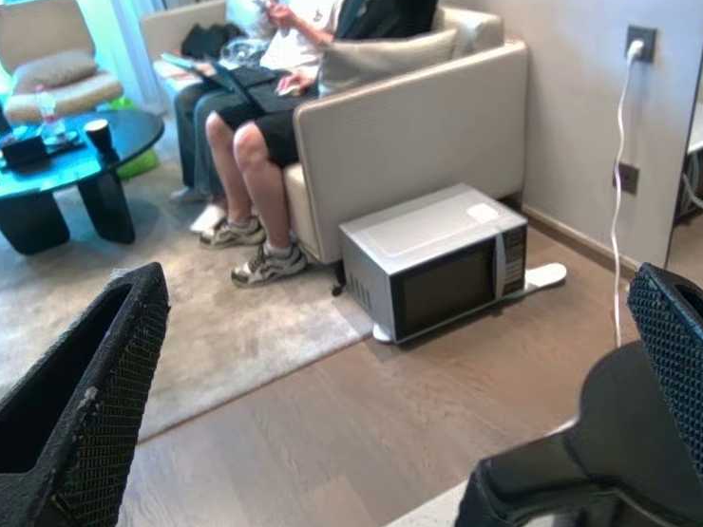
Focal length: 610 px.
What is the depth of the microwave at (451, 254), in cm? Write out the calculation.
Actual span ~ 56.9 cm
Opposite edges: (349, 291), (526, 228)
Apparent span = sqrt((526 - 349)**2 + (291 - 228)**2) = 188 px
Depth = focal length * actual span / apparent span = 610 * 56.9 / 188 = 184.6 cm
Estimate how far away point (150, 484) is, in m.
1.524
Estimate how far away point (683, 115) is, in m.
1.604
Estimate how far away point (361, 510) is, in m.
1.375
